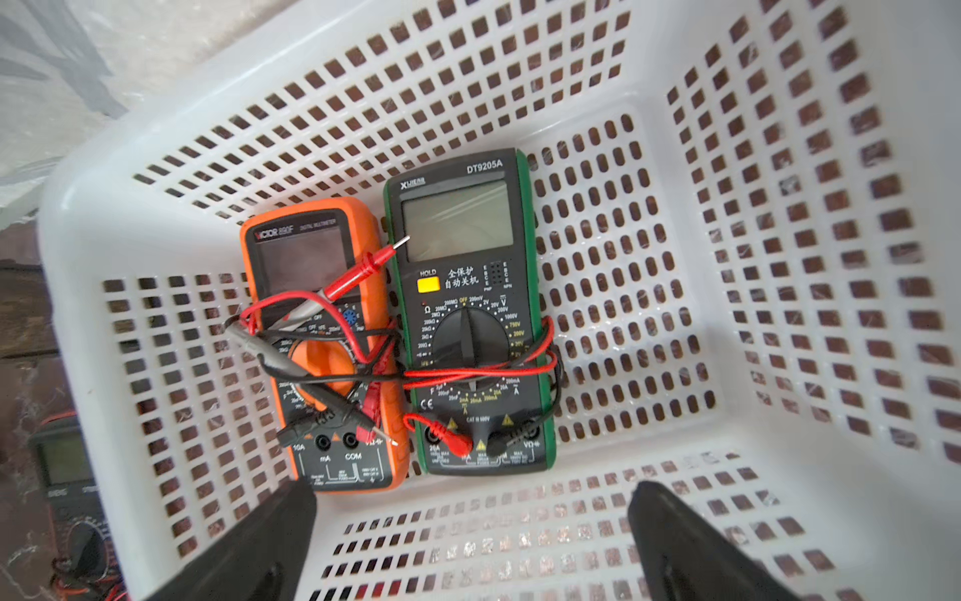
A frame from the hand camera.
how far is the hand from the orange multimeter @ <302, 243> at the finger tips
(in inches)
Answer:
About 6.4 inches.
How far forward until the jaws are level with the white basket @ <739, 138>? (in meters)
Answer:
About 0.101 meters along the axis.
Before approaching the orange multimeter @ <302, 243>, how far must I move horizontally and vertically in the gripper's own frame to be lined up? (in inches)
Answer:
Move 3.9 inches to the left and 1.1 inches up.
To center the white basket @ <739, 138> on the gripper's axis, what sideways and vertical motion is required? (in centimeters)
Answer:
The alignment correction needed for the white basket @ <739, 138> in the gripper frame is 11.8 centimeters to the right and 8.1 centimeters up.
